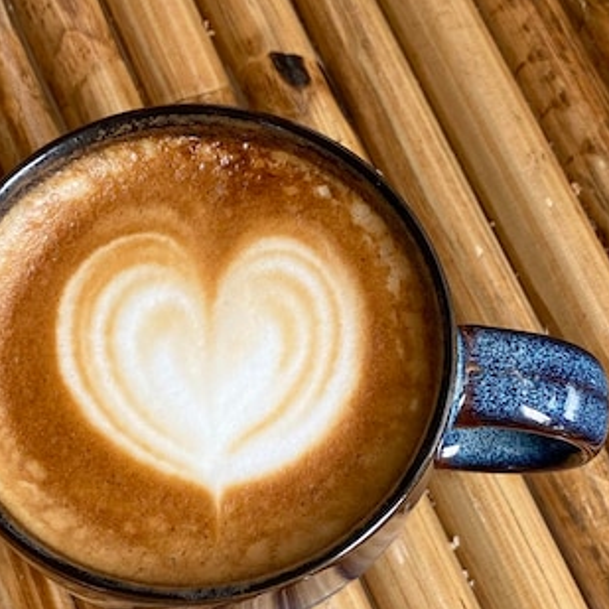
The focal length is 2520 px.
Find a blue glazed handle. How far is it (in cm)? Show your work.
Pixel: (523, 403)
Edges: (452, 408), (608, 399)
Size in the image = sqrt((608 - 452)^2 + (408 - 399)^2) = 156 px
True size: about 2.8 cm
Depth = focal length * true size / size in the image = 2520 * 2.8 / 156 = 45.2 cm
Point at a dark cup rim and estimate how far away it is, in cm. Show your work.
Pixel: (40, 172)
Edges: (67, 133), (280, 590)
Size in the image = sqrt((280 - 67)^2 + (590 - 133)^2) = 504 px
True size: about 9.1 cm
Depth = focal length * true size / size in the image = 2520 * 9.1 / 504 = 45.5 cm
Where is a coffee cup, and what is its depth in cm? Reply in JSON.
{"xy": [223, 367], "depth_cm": 46.2}
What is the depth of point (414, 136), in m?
0.517
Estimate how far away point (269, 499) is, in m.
0.453
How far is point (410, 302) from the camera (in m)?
0.460
